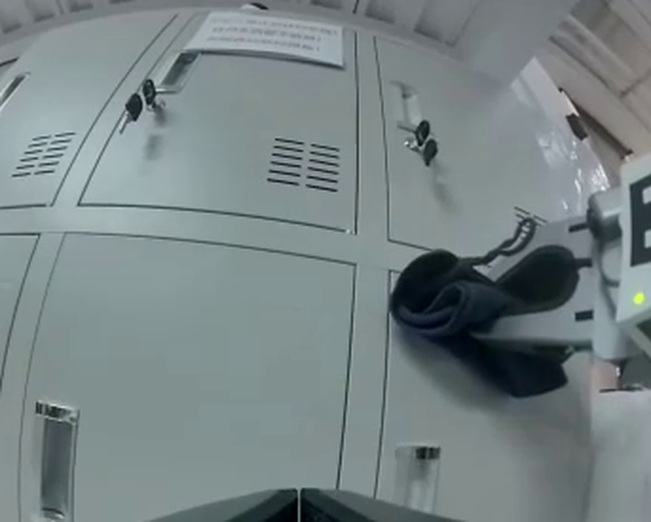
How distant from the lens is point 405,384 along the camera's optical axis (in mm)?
213

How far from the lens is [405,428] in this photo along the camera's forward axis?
19.8cm

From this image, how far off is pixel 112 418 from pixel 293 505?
16.4 centimetres

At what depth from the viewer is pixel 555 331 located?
0.153 metres

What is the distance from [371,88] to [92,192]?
0.350 meters

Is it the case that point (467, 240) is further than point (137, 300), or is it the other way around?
point (467, 240)

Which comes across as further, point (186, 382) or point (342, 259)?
point (342, 259)

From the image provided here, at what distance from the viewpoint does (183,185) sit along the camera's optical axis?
0.249 m

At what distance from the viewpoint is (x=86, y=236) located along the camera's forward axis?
8.18 inches

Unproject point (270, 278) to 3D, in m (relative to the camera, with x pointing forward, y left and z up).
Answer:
(0.227, 0.044, -0.013)

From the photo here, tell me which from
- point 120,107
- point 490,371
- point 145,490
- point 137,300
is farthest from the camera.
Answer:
point 120,107

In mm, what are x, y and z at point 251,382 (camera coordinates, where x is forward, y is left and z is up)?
(187, 53, -86)

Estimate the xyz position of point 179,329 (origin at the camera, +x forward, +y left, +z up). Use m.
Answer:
(0.192, 0.109, -0.047)

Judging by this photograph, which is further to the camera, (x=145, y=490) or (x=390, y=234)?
(x=390, y=234)

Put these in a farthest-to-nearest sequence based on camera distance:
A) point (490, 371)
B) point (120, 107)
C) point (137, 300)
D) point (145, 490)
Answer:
1. point (120, 107)
2. point (490, 371)
3. point (137, 300)
4. point (145, 490)

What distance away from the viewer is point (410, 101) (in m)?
0.386

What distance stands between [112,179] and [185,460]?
261 mm

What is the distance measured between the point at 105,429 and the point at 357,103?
0.424 metres

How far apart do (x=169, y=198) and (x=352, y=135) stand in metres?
0.201

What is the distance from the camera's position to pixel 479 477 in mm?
192

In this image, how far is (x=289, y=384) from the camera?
19.3 cm

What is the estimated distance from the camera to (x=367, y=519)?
0.061 metres

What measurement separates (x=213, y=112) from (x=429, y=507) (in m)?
0.436
